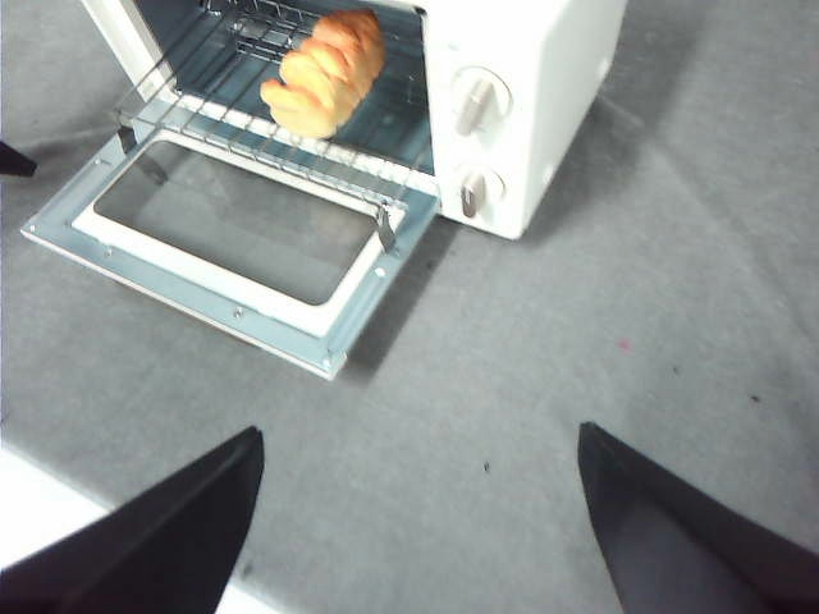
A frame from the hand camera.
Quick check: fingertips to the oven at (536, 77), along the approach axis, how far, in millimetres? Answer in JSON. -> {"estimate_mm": 224}
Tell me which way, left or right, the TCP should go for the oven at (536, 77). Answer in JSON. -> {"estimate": "right"}
